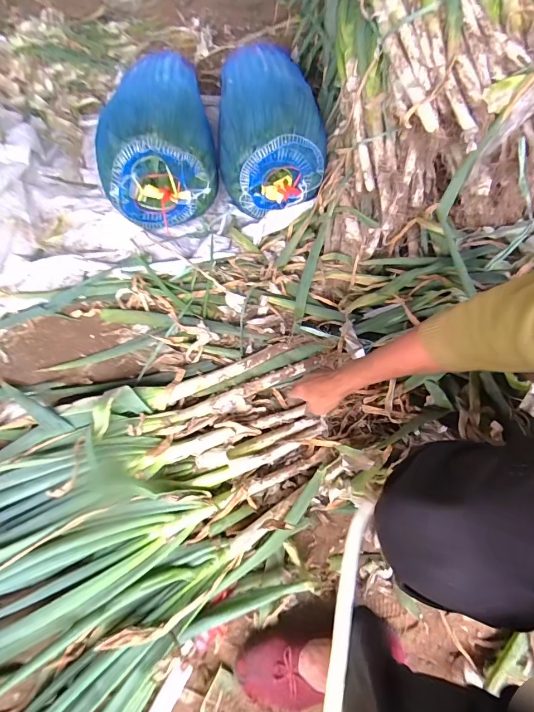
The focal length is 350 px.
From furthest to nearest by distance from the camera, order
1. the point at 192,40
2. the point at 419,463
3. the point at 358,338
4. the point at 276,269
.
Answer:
the point at 192,40
the point at 276,269
the point at 358,338
the point at 419,463

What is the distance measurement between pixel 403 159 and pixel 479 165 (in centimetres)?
15.4

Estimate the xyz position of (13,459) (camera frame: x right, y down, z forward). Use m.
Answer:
(-0.476, 0.195, 0.649)

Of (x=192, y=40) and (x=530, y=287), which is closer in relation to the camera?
(x=530, y=287)

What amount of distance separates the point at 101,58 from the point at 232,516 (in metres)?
1.736

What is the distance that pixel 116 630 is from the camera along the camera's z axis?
54.9 centimetres

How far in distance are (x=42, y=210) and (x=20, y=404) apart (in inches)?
23.98

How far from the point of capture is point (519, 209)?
712 mm

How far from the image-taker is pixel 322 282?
80.5 centimetres

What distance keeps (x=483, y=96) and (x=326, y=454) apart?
71.4 cm

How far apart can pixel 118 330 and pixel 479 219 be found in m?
0.840

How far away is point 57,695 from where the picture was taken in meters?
0.522

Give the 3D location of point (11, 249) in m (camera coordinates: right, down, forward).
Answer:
(-0.662, -0.276, 0.897)

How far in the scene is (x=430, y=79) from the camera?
0.669 m

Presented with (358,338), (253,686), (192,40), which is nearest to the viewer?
(253,686)

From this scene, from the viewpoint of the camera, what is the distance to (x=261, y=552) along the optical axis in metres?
0.590

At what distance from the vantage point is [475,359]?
14.58 inches

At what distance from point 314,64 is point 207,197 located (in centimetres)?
70.5

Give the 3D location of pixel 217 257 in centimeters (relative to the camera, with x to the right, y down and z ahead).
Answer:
(-12.4, -24.5, 86.3)

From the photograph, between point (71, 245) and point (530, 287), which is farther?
point (71, 245)

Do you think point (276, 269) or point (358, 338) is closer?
point (358, 338)

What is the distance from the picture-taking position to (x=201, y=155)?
0.811 meters

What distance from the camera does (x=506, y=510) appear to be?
236mm
